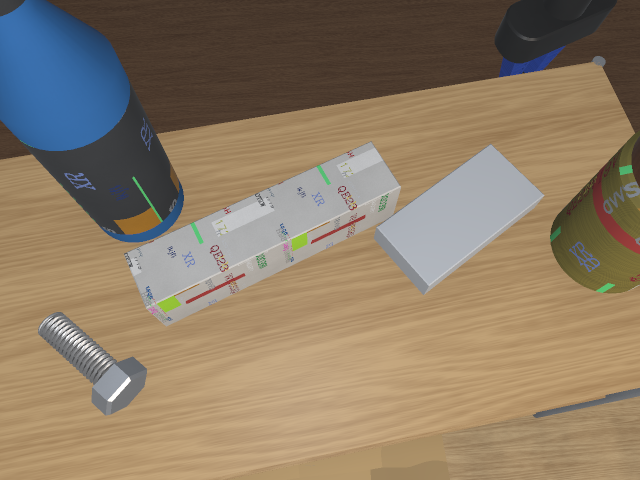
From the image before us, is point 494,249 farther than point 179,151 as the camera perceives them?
No

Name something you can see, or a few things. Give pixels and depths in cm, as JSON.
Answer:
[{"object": "box", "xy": [263, 234], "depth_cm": 34.5}]

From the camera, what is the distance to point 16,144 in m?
1.587

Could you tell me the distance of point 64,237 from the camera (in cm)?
39.7

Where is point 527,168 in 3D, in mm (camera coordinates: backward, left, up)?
(-418, -160, 55)

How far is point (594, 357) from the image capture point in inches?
14.28

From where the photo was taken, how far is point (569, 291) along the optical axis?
0.380m

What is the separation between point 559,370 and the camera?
14.15 inches

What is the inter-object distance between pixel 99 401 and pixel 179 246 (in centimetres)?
10.5

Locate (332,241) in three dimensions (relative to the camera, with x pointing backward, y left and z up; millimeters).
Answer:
(-385, -9, -1)

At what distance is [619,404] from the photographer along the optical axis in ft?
2.372

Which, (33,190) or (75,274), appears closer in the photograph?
(75,274)

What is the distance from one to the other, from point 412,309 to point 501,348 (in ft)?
0.211

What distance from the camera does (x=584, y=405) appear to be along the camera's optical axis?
0.579 m

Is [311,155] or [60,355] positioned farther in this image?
[311,155]

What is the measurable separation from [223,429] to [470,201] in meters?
0.227

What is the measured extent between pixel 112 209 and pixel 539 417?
610mm

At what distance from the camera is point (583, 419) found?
0.716 meters
